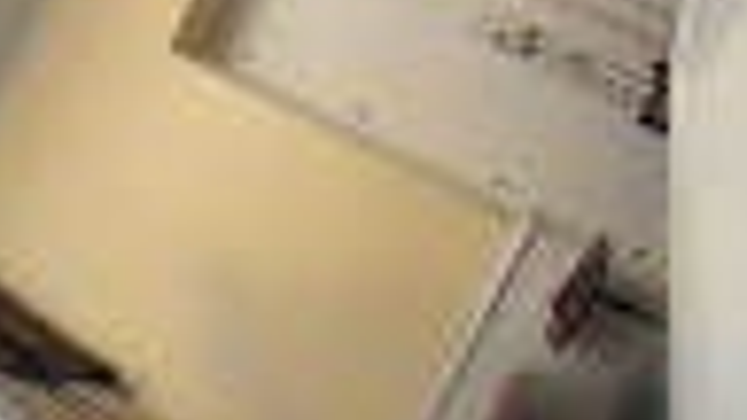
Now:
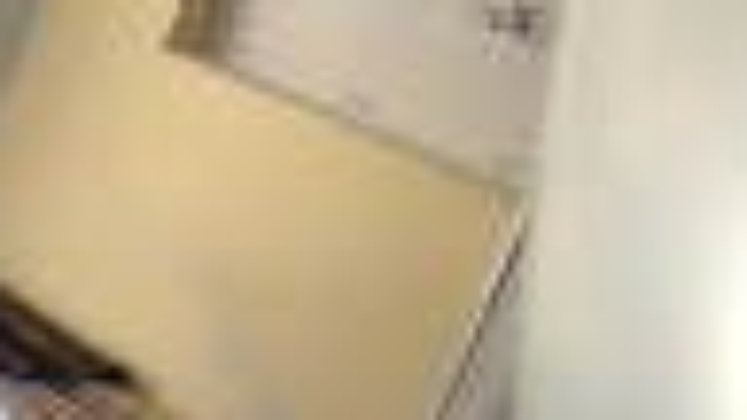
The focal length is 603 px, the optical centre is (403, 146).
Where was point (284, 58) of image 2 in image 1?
[287, 66]
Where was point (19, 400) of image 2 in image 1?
[4, 396]
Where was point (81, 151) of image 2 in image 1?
[79, 148]
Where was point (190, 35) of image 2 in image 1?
[194, 38]
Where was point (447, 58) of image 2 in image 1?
[449, 73]
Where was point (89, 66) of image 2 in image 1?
[92, 63]
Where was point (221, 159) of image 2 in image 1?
[220, 164]
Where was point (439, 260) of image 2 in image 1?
[434, 277]
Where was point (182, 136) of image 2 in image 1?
[182, 138]
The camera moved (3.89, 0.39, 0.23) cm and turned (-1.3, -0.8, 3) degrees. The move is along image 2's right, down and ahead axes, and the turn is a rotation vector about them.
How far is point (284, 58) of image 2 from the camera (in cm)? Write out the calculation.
Same point in image 1: (287, 66)
Lens distortion: small
Corrected for the turn = (287, 66) rotated by (1.3, 0.8, -3) degrees = (291, 58)
Shift in x = 291 - 284 = 7 px, too small to triangulate
Estimated depth ≈ 296.9 cm
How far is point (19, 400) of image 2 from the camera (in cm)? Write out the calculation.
Same point in image 1: (4, 396)
Lens distortion: too large to triangulate
Estimated depth ≈ 213.8 cm
